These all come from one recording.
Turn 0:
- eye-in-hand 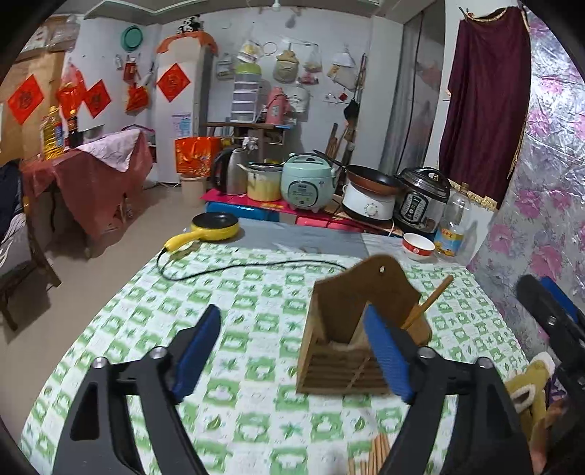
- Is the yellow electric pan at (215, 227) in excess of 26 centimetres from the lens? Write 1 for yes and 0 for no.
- 1
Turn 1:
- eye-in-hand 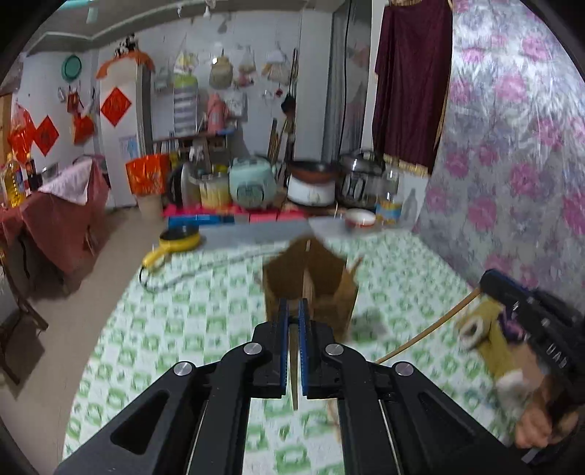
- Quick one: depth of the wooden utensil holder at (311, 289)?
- approximately 33.6 centimetres
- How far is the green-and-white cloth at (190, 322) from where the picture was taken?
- approximately 41.7 centimetres
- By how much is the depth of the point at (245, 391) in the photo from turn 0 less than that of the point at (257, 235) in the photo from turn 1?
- 54.7 centimetres
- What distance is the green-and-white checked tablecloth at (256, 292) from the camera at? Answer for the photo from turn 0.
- approximately 44.7 centimetres
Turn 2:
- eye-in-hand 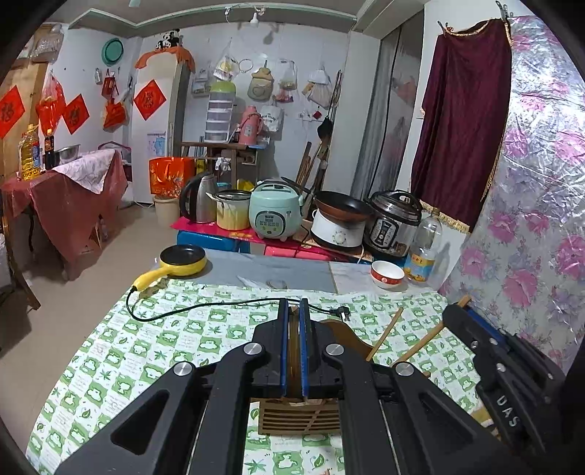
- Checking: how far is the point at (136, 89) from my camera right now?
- approximately 144.1 centimetres
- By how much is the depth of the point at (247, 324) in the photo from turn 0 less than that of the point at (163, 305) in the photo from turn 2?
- 9.7 centimetres
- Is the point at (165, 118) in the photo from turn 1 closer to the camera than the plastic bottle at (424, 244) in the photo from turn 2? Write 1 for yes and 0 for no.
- 0
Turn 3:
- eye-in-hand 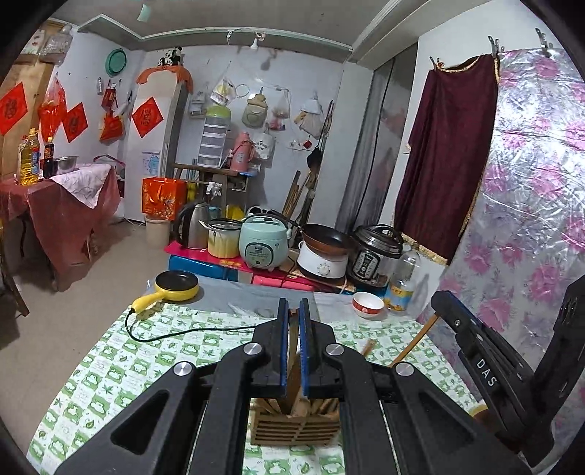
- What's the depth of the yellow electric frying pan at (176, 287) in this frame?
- approximately 62.9 centimetres
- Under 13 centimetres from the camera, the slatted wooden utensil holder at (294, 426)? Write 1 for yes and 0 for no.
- 0
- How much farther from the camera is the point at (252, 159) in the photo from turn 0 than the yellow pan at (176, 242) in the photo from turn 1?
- 124.2 centimetres
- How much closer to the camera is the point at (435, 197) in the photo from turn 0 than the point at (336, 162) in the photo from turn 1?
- 28.7 centimetres
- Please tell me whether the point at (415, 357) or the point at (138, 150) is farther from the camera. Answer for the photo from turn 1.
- the point at (138, 150)
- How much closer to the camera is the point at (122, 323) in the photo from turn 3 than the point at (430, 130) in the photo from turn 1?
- 18.1 centimetres
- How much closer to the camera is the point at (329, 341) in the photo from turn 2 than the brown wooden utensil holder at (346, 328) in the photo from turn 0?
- 19.2 centimetres
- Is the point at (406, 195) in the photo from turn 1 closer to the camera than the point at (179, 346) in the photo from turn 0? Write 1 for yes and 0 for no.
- 0
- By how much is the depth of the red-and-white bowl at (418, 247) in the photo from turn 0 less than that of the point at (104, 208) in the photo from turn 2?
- 64.0 centimetres
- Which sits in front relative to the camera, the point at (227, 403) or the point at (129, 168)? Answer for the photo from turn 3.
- the point at (227, 403)
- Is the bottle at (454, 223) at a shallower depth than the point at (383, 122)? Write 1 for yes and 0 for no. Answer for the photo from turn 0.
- 1
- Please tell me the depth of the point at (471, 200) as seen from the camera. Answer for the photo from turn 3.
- approximately 58.4 centimetres
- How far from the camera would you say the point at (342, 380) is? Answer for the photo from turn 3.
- approximately 6.5 centimetres
